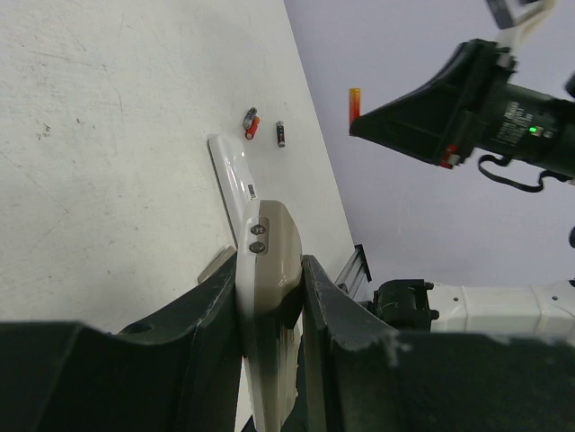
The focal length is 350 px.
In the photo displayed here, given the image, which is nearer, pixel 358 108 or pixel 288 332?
pixel 288 332

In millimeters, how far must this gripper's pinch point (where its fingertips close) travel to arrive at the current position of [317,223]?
467

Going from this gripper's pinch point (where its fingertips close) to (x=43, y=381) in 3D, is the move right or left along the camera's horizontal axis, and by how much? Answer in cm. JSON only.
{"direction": "left", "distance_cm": 1.7}

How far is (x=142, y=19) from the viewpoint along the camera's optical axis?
0.31 m

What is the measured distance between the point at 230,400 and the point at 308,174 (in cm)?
54.2

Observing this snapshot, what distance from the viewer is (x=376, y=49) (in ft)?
2.40

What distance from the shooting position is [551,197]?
679 millimetres

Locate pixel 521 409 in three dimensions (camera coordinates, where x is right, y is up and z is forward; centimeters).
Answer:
(1.9, -1.5, 2.9)

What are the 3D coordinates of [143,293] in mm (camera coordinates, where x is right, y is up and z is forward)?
(-99, -51, 244)

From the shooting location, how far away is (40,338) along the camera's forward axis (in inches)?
1.28

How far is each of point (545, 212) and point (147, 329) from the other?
82.1 centimetres

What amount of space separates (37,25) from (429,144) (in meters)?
0.30

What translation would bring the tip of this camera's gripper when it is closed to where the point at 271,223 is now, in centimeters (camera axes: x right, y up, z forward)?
(0.0, 1.6, -2.6)

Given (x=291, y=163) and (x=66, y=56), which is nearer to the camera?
(x=66, y=56)

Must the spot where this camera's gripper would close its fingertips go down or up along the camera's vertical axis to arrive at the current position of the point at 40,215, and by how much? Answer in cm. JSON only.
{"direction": "up", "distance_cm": 2.0}

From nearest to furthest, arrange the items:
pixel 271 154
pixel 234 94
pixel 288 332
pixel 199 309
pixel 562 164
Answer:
pixel 199 309
pixel 288 332
pixel 562 164
pixel 234 94
pixel 271 154

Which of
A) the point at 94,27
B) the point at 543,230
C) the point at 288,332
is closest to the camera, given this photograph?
the point at 288,332

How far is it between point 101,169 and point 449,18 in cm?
71.3

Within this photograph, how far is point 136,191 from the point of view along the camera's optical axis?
0.851ft

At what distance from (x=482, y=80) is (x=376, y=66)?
0.51m

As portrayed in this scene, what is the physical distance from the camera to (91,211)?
222 millimetres

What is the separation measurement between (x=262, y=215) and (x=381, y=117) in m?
0.23

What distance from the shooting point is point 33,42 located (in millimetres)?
212

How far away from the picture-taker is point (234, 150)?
366mm

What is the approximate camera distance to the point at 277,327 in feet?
0.36

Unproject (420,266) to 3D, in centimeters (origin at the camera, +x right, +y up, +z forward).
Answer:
(30.5, -10.6, 80.0)
